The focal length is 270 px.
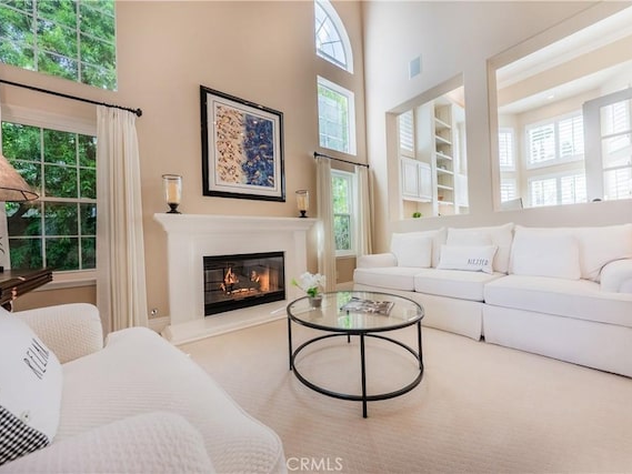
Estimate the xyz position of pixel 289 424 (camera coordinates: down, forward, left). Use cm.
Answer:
(92, 133, 13)

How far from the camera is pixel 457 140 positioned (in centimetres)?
549

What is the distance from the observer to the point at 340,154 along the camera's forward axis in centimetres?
431

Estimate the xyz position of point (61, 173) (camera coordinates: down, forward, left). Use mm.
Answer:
(-540, 2299, 2174)

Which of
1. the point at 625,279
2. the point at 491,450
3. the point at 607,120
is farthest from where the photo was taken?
the point at 607,120

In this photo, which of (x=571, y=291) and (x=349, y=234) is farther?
(x=349, y=234)

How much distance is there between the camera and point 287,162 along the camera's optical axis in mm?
3689

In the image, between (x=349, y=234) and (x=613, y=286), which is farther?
(x=349, y=234)

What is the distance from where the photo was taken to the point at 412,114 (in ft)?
16.1

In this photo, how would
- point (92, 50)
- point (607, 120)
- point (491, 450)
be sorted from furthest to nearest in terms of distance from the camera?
point (607, 120), point (92, 50), point (491, 450)

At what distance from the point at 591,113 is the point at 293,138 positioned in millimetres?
3620

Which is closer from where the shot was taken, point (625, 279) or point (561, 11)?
point (625, 279)

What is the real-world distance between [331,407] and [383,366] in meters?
0.55

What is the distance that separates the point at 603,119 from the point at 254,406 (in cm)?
481

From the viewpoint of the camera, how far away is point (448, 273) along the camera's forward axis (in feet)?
8.83

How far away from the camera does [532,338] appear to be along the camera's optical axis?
201cm

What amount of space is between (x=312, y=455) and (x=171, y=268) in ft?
6.90

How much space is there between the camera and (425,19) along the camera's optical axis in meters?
3.70

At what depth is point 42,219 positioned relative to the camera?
2.21 metres

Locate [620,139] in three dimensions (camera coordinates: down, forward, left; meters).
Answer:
(-1.23, 3.46, -3.81)

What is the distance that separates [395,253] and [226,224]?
7.17 ft

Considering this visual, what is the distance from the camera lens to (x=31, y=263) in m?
2.14

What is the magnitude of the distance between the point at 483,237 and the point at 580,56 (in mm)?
4023
